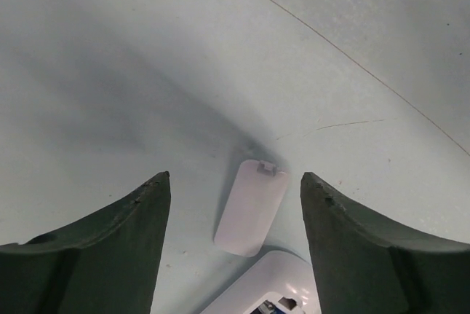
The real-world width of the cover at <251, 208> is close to 1.1 in.
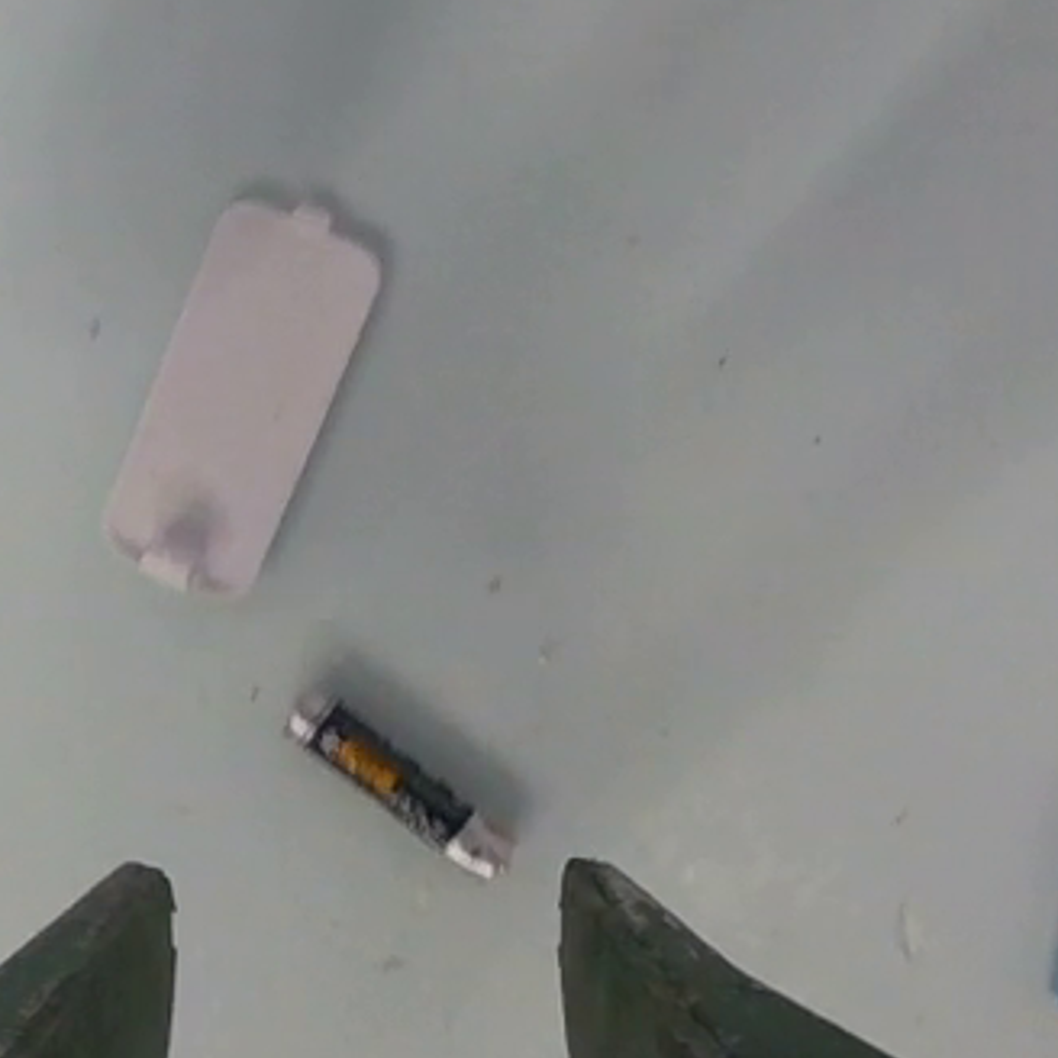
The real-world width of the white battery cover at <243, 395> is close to 1.1 in.
